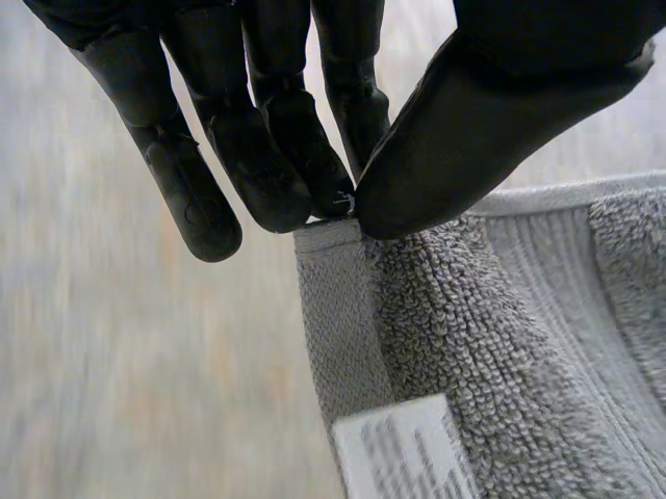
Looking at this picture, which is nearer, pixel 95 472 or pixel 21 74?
pixel 95 472

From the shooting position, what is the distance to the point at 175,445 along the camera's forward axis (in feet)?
1.370

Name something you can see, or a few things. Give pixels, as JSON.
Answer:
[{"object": "towel", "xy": [500, 344]}]

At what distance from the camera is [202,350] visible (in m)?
0.451

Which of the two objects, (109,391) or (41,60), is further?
(41,60)

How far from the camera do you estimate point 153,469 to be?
16.03 inches

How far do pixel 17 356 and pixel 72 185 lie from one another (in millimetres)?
207

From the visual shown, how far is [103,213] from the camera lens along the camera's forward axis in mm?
494

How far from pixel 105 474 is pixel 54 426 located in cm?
7.2

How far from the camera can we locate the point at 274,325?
0.466 metres

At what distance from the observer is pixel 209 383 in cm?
44.1

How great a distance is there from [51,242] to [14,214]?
0.061 metres

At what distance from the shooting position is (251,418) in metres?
0.434

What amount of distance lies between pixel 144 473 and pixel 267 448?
12.4cm

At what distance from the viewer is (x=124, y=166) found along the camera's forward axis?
20.30 inches

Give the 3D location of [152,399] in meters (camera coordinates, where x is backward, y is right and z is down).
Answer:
(-0.429, -0.192, 0.156)

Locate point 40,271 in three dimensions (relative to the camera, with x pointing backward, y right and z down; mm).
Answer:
(-466, -338, 22)
